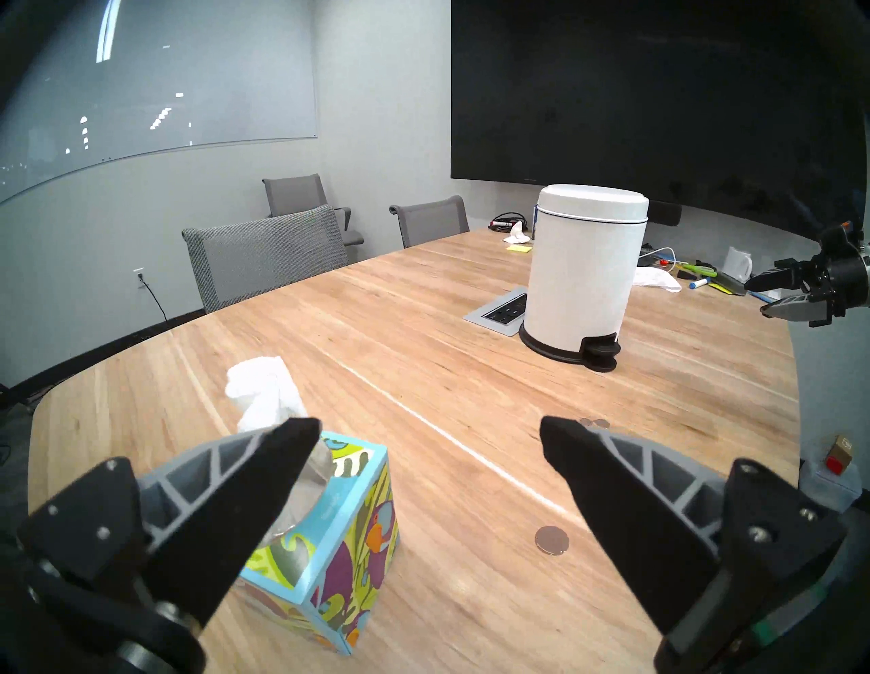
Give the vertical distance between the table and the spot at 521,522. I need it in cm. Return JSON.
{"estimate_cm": 0.0}

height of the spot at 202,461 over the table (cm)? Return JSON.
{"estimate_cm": 25.1}

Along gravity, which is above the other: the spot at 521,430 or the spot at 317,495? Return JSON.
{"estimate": "spot at 317,495"}

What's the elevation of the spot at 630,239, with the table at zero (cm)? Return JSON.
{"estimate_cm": 20.8}

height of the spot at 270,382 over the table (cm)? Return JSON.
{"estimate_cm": 21.1}

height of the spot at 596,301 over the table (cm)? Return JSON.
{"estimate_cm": 11.2}

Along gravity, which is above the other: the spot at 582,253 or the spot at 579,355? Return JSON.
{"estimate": "spot at 582,253"}

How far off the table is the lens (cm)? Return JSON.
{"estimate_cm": 31.2}

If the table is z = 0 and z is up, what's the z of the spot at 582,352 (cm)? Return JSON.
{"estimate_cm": 2.3}

